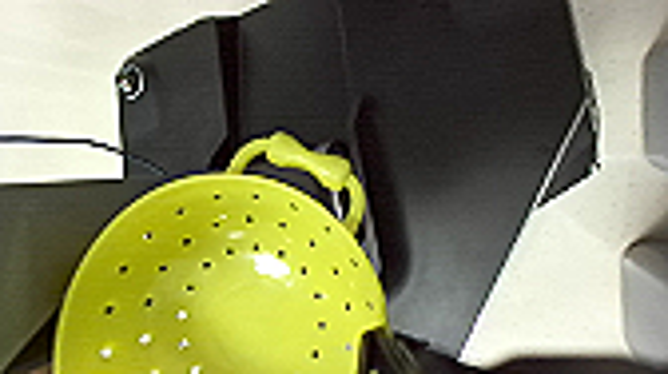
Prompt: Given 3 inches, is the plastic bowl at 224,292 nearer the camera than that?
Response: no

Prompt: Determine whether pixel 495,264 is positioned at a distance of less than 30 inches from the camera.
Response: yes

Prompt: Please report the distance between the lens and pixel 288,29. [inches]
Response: 20.3

